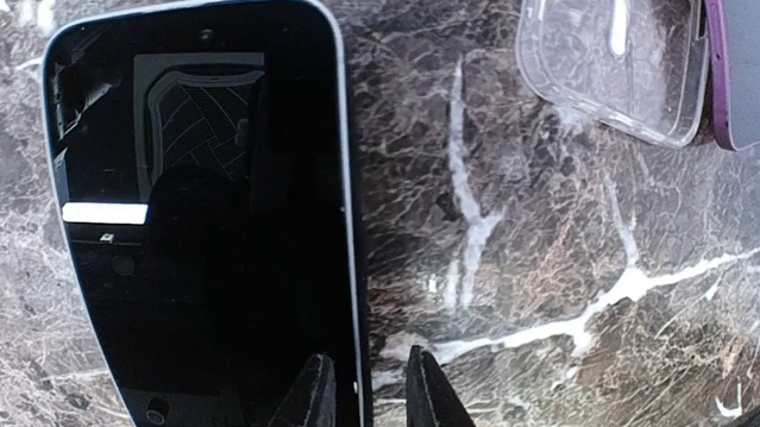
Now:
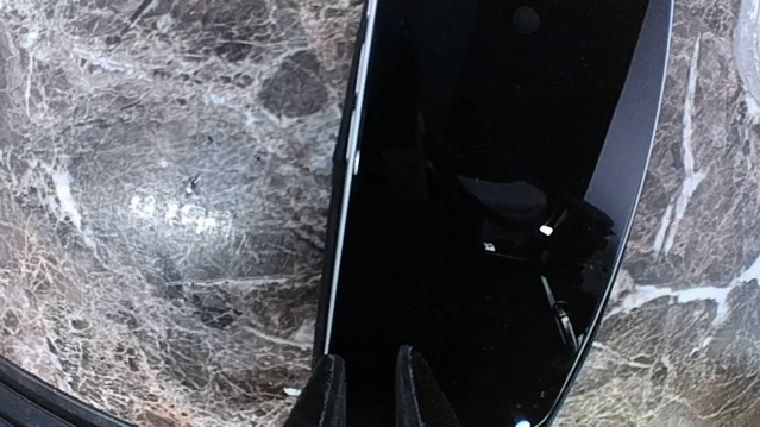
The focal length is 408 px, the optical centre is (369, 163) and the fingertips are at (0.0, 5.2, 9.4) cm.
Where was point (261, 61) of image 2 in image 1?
[37, 210]
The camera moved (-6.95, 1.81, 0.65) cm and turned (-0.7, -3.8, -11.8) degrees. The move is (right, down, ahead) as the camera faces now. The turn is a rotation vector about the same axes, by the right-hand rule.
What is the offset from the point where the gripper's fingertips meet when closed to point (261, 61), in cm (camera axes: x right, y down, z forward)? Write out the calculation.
Match in image 1: (37, 210)
Lens distortion: too large to triangulate
Estimated depth ≈ 9.7 cm
Right of the camera ≈ -2.7 cm
Down from the camera ≈ -2.5 cm
Offset = (right, down, depth) - fingertips = (-2.7, -2.5, 9.7) - (0.0, 5.2, 9.4) = (-2.7, -7.7, 0.3) cm
Is that point where the fingertips would close? no
